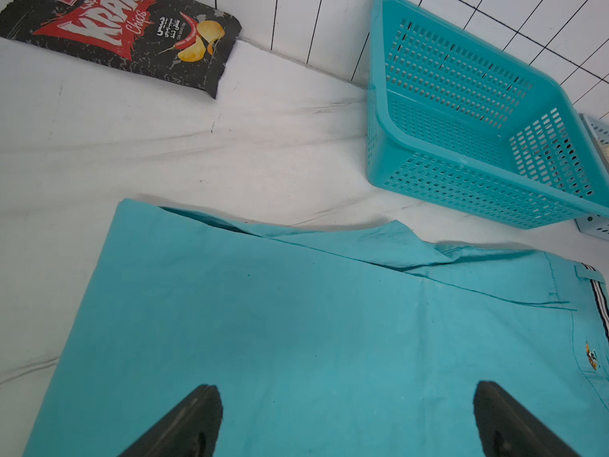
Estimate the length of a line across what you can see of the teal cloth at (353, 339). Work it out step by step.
True span: about 56.6 cm
Edges: (67, 339), (607, 339)
Span in pixels = 607 - 67 = 540 px
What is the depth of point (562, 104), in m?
0.43
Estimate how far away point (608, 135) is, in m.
0.54
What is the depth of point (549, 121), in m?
0.45
